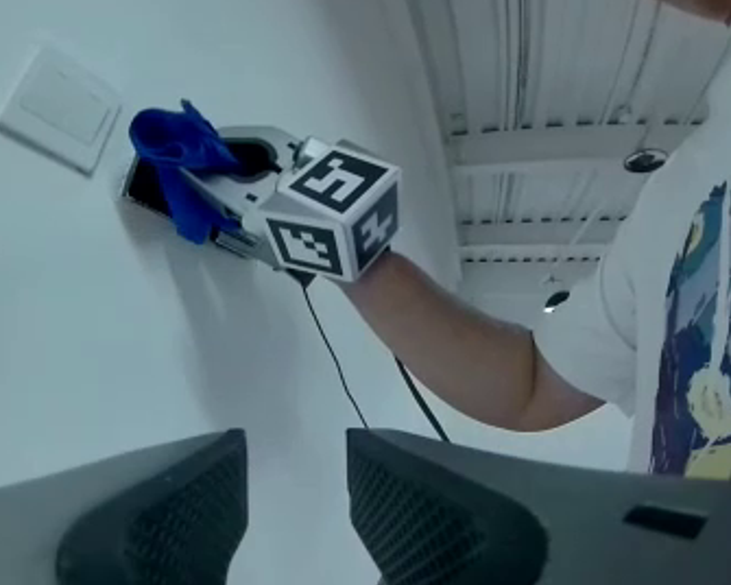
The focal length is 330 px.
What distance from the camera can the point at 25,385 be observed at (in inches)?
6.50

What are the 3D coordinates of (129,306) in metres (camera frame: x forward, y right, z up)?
(0.258, -0.218, -0.017)

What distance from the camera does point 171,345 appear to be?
306 millimetres

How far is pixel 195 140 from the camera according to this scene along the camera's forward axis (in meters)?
0.223

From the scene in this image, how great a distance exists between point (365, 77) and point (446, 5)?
3.798 feet

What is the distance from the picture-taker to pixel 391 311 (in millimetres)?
306

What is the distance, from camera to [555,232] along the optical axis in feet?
12.972

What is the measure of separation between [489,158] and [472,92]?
22.81 inches

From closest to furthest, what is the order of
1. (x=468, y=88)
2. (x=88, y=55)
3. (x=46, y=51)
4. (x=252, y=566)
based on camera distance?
1. (x=46, y=51)
2. (x=88, y=55)
3. (x=252, y=566)
4. (x=468, y=88)

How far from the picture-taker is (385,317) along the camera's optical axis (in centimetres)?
31.0

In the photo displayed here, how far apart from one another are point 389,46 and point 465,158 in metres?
1.527

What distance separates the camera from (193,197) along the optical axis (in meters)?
0.272

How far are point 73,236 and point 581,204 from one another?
14.424 ft

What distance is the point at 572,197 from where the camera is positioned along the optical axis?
3405mm

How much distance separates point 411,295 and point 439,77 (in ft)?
7.588

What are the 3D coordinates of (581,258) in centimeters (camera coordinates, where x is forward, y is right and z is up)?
(432.9, 300.1, 42.0)

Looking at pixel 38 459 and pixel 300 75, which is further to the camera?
pixel 300 75

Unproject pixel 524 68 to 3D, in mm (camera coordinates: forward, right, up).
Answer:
(1877, 1117, 1432)

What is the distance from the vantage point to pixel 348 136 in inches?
30.82

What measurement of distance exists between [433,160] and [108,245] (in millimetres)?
2361

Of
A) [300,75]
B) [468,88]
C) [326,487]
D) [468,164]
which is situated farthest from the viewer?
[468,164]

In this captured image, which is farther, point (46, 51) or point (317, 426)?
point (317, 426)

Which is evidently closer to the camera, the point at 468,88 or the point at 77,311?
the point at 77,311
